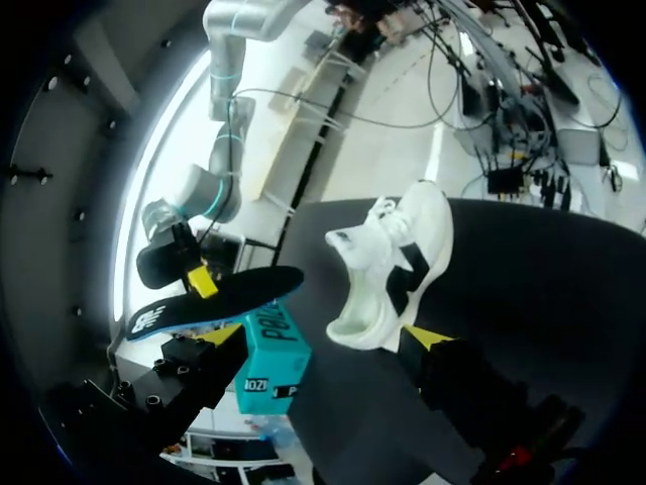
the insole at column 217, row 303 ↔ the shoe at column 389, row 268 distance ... 0.2m
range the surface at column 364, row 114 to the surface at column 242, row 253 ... 2.5m
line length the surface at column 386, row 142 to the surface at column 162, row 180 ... 3.0m
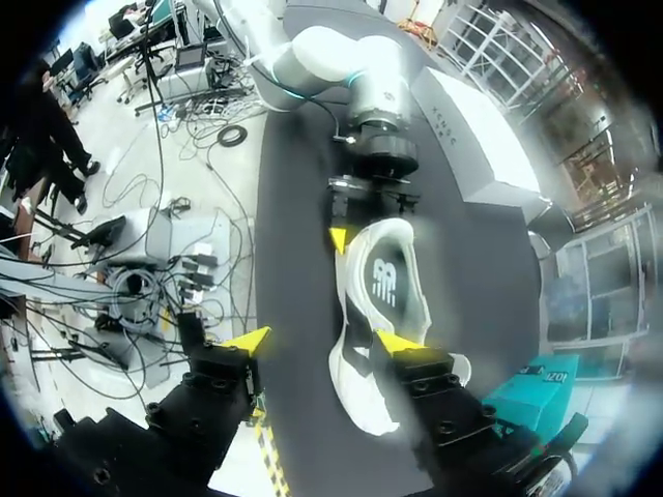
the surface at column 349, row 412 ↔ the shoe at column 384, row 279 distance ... 0.2m
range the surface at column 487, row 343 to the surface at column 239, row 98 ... 1.9m
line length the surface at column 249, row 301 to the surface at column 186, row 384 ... 0.9m
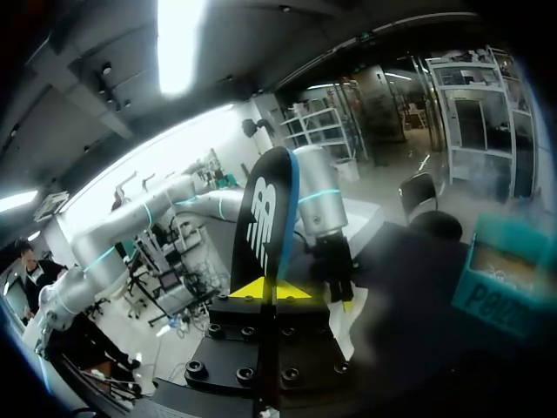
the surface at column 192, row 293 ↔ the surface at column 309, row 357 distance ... 2.2m
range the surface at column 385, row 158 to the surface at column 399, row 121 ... 1.6m
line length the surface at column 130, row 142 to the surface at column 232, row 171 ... 3.1m
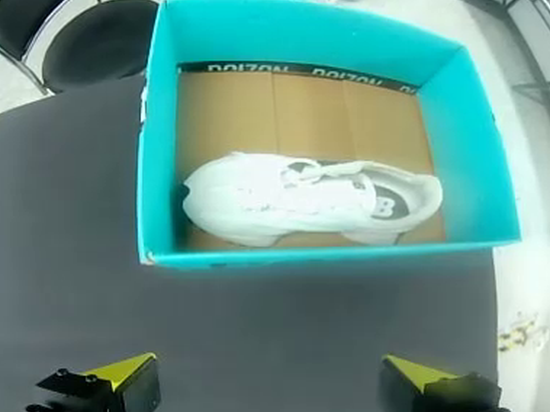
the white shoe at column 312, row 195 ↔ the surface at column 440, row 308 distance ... 0.3m
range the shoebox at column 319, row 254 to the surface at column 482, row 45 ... 2.6m
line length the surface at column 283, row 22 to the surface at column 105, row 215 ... 0.3m
